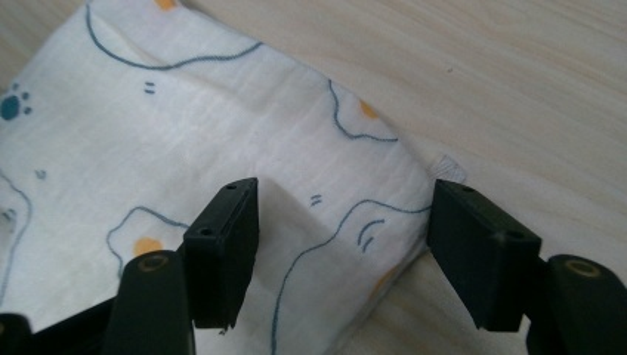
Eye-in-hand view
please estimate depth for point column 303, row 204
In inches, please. 3.9 inches
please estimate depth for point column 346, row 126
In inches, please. 4.1 inches
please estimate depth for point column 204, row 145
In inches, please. 4.2 inches
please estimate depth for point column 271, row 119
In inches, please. 4.2 inches
